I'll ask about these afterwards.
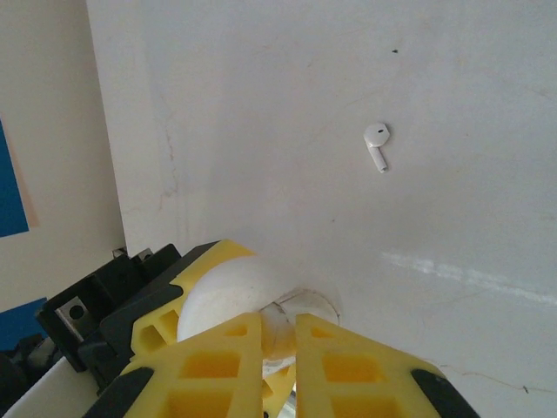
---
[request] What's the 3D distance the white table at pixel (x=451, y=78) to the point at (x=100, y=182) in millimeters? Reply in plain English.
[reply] About 607 mm, straight-line.
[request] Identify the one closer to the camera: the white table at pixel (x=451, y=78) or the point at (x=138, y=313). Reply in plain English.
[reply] The point at (x=138, y=313) sits closer.
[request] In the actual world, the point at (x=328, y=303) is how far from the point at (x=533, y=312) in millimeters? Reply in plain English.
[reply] roughly 162 mm
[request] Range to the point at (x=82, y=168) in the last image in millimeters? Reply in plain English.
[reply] Looks like 600 mm.
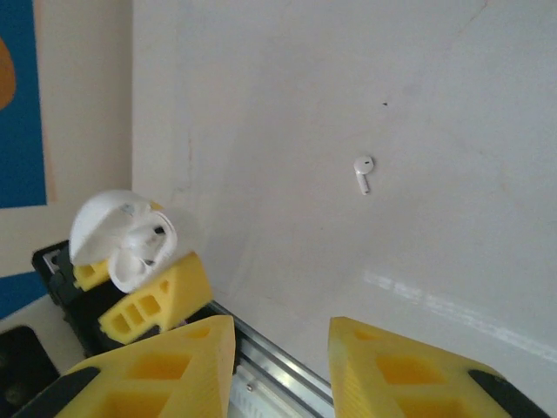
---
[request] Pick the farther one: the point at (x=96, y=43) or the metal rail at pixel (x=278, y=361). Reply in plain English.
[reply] I think the point at (x=96, y=43).
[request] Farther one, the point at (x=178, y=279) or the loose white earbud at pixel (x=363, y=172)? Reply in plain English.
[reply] The loose white earbud at pixel (x=363, y=172) is further.
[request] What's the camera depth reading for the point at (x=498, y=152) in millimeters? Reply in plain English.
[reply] About 229 mm.
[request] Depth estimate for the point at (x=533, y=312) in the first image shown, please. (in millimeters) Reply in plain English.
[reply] 194 mm.
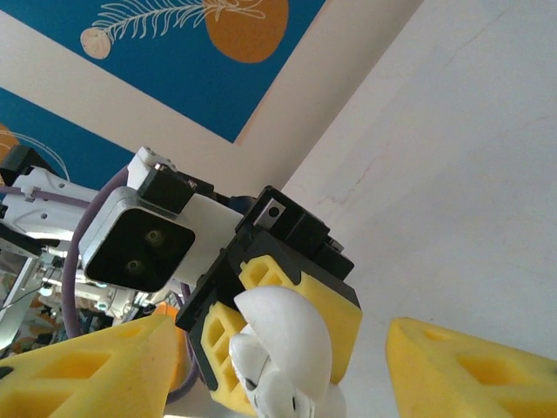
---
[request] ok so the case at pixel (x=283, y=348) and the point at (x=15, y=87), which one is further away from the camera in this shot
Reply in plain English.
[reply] That's the point at (x=15, y=87).
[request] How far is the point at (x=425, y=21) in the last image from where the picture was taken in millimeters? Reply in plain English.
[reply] It's roughly 567 mm from the lens.
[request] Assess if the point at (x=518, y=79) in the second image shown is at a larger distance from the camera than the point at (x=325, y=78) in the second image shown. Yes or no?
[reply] No
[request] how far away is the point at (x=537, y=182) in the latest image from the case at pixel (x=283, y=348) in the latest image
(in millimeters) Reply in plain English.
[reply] Around 328 mm.
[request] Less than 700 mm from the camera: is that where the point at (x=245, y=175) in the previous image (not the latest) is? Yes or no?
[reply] Yes
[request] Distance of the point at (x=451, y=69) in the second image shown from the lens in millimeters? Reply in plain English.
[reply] Close to 243 mm.
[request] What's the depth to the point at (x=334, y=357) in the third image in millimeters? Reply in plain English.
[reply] Around 131 mm.
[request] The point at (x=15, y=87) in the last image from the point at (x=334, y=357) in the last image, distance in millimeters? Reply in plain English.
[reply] My estimate is 740 mm.
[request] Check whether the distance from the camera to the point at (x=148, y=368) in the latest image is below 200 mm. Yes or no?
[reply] Yes
